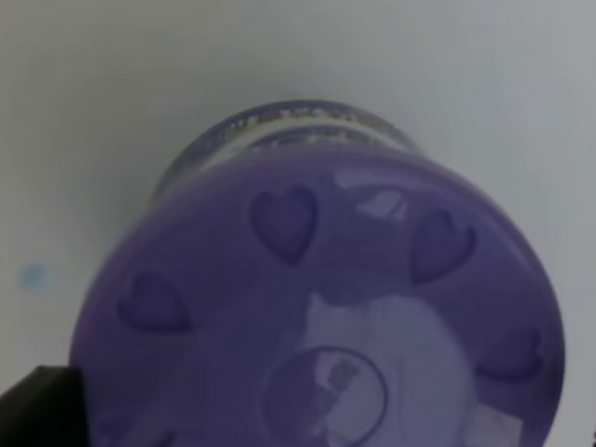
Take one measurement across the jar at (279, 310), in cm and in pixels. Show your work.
Real size ≈ 6.5 cm
Endpoints: (82, 310), (557, 310)
Apparent size = 557 - 82 = 475 px
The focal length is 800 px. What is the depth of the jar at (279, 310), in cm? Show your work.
Depth = focal length · real size / apparent size = 800 · 6.5 / 475 = 10.9 cm
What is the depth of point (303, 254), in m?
0.104
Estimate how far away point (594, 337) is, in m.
0.179
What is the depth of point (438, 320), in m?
0.109
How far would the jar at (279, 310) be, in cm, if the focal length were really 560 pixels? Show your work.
Depth = focal length · real size / apparent size = 560 · 6.5 / 475 = 7.7 cm
